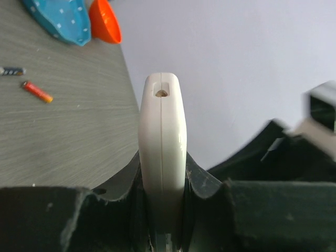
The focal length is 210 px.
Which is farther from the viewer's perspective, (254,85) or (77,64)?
(254,85)

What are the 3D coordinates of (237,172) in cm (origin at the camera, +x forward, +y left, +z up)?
(23.1, -7.8, -5.2)

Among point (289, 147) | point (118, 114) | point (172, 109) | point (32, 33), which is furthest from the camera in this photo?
point (118, 114)

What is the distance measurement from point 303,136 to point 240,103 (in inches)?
20.83

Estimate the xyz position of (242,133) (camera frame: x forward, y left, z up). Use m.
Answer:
(0.734, -0.263, -0.021)

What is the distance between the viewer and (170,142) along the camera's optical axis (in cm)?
7.1

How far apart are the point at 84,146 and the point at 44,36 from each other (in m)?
0.193

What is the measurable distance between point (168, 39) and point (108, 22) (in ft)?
0.848

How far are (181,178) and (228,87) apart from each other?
69.6 cm

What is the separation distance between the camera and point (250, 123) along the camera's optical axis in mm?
728

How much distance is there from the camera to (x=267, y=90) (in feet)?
2.332

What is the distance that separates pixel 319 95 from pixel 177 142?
0.199 meters

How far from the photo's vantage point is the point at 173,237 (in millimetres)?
92

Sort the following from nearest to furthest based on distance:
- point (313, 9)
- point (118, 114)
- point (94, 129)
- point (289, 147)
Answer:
point (289, 147) → point (94, 129) → point (118, 114) → point (313, 9)

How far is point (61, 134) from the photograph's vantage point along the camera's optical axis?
1.026 ft

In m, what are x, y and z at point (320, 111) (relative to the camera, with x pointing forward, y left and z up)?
(0.208, -0.154, 0.016)

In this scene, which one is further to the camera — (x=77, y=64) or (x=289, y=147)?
(x=77, y=64)

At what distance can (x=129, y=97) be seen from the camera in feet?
2.187

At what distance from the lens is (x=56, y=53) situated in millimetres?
352

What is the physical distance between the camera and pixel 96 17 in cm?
47.1

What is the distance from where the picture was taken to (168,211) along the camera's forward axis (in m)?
0.085

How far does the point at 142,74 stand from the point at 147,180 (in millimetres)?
720

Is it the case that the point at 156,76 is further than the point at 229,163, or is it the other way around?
the point at 229,163
